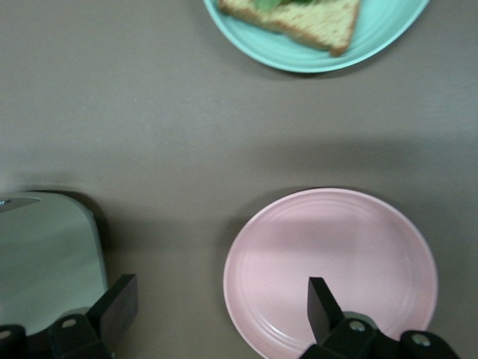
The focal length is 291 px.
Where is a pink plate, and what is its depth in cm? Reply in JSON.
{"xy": [332, 269], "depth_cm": 29.7}
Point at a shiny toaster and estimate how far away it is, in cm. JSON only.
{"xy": [45, 255], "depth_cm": 23.7}
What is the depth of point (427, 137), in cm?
26.6
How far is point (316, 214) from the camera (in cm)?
28.7
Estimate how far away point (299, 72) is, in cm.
26.8
